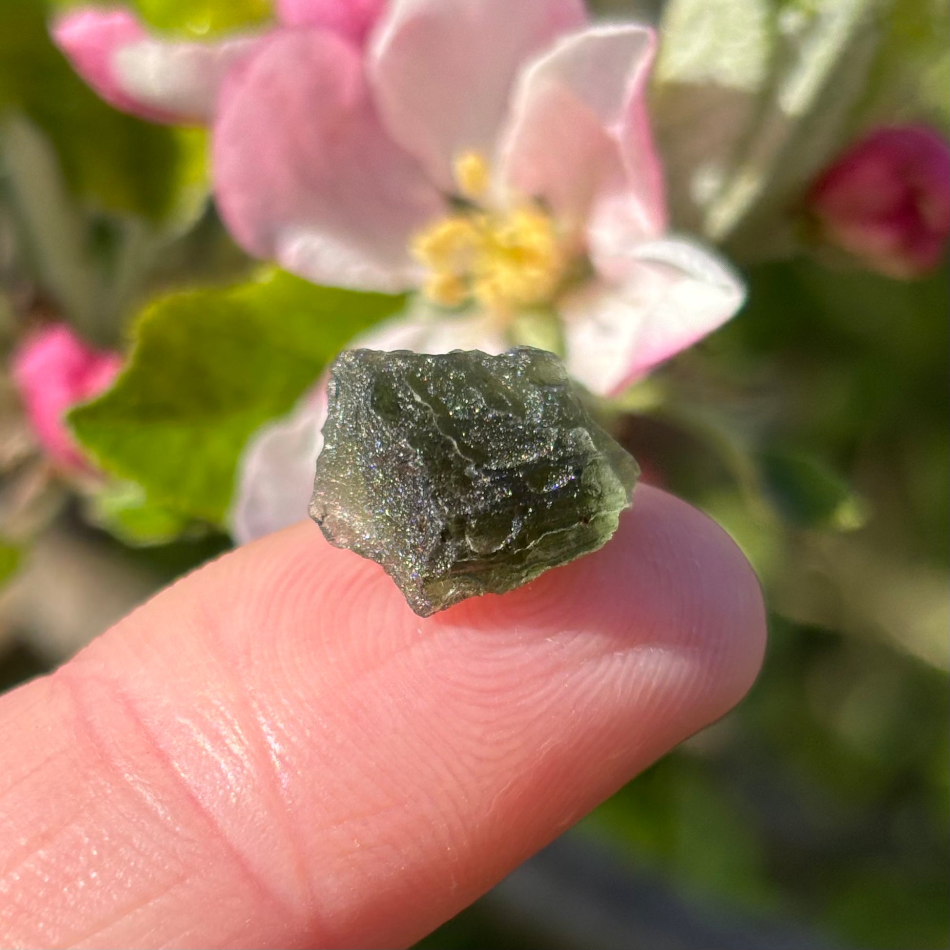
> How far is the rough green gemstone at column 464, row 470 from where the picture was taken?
6.7 centimetres
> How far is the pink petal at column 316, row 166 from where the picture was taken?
8.2 centimetres
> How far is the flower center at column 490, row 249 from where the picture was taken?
8.4 centimetres
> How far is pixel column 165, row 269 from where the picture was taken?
9.8 centimetres
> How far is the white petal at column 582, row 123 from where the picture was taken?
7.6 centimetres
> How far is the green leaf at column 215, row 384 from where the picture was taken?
8.3 centimetres
